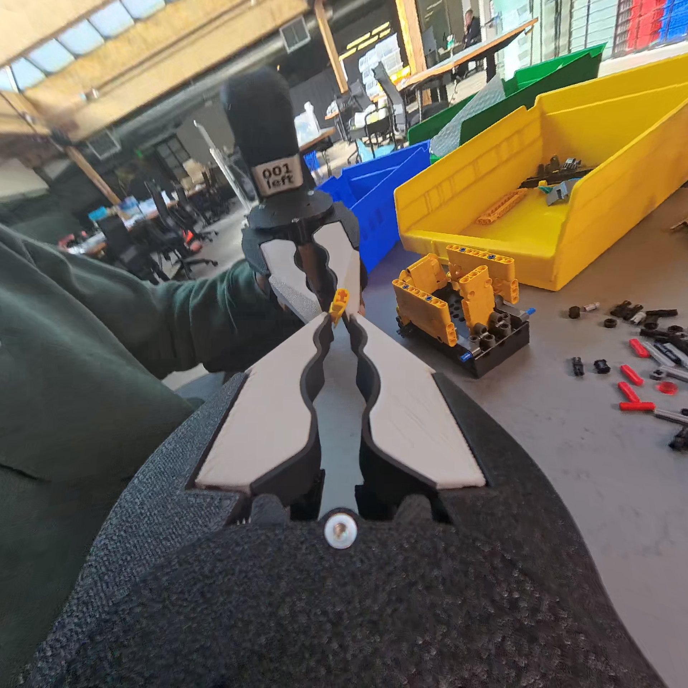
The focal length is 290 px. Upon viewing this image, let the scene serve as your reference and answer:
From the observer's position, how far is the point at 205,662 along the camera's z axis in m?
0.038

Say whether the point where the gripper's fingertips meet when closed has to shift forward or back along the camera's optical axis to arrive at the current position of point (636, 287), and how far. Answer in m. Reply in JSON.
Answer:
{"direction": "forward", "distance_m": 0.090}

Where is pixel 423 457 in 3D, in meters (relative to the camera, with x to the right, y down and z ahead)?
(0.019, 0.027, 0.069)

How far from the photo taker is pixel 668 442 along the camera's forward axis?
0.163 meters

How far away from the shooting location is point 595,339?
225 mm

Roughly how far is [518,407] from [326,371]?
7.34 inches

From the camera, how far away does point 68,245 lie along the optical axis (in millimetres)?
3245

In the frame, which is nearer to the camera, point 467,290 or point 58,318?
point 467,290

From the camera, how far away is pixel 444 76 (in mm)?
2727

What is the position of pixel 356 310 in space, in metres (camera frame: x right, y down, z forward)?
(0.008, -0.021, 0.179)

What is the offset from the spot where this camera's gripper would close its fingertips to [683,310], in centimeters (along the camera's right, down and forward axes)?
(25.2, -1.1, 6.1)

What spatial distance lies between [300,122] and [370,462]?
314.2 cm

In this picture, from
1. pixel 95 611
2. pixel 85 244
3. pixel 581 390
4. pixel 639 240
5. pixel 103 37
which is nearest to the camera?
pixel 95 611

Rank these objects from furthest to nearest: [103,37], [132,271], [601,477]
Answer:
[103,37] > [132,271] > [601,477]

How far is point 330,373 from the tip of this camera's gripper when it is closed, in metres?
0.173

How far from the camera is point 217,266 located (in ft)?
12.263

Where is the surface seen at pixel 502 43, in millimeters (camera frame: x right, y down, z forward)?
(1299, -2457, 2360)

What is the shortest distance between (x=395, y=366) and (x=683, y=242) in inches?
13.43

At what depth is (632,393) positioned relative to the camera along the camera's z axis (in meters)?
0.184

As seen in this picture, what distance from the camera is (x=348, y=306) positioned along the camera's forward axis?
175mm

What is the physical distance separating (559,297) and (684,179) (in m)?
0.206

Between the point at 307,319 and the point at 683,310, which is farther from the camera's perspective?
the point at 683,310

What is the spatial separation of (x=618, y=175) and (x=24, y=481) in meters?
0.460

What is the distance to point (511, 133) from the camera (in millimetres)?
413

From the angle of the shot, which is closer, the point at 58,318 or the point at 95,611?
the point at 95,611

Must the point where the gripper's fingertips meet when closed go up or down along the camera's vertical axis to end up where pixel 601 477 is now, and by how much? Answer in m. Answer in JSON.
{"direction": "down", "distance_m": 0.090}
